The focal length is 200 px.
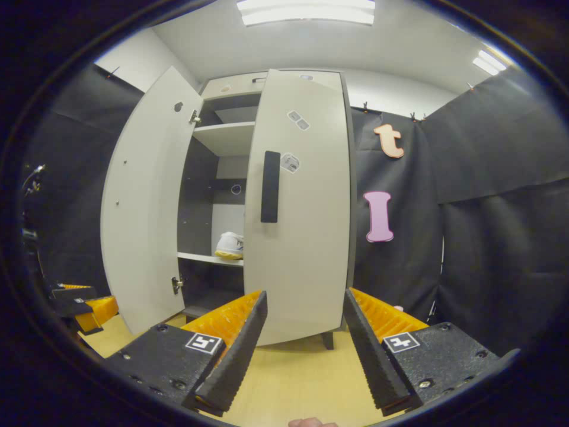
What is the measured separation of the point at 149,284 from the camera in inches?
13.81

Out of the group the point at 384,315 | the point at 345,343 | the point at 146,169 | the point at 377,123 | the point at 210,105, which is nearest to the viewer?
the point at 384,315

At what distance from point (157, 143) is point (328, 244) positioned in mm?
517

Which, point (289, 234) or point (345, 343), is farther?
point (345, 343)

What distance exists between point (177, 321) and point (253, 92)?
3.202ft

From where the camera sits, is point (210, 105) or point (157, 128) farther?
point (210, 105)

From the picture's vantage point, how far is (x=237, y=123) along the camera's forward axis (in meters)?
0.539

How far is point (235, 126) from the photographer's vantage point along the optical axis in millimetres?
540

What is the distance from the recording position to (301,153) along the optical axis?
1.390ft

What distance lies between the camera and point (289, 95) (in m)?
0.427

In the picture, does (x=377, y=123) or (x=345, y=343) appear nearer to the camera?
(x=345, y=343)

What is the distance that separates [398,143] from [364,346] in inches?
49.84

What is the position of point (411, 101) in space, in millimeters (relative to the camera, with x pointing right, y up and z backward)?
(976, 1036, -998)

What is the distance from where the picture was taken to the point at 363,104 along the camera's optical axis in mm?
1053

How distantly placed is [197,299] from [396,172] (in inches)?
47.38

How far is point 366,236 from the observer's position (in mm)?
927

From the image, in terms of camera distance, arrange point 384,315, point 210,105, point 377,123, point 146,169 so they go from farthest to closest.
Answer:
point 377,123, point 210,105, point 146,169, point 384,315

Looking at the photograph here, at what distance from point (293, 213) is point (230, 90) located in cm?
55.4

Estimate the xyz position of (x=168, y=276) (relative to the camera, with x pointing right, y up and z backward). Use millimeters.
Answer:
(-333, -197, -437)

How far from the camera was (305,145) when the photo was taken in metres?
0.428

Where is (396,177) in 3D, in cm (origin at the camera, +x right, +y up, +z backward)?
(63.2, 23.9, -93.2)

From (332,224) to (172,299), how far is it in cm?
51.1

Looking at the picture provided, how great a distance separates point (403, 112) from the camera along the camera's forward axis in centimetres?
100.9
